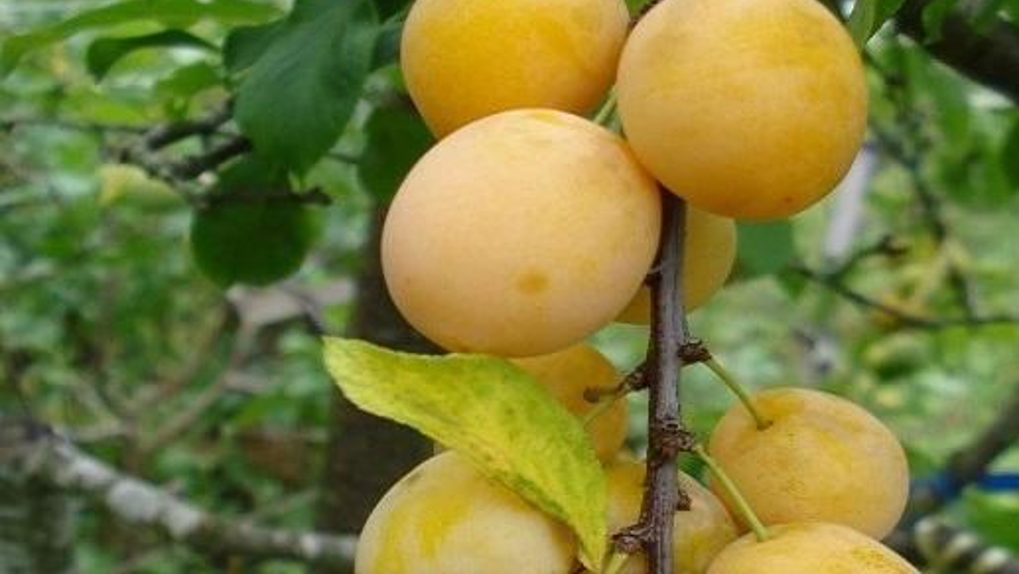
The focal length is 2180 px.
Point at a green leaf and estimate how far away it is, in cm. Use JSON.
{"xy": [485, 427], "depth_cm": 28.7}
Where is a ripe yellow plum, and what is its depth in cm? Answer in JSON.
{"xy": [521, 233], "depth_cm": 28.8}
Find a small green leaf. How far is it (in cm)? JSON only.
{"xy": [308, 71], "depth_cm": 44.0}
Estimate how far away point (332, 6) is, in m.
0.448
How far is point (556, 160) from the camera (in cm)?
29.2
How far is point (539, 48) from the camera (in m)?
0.318
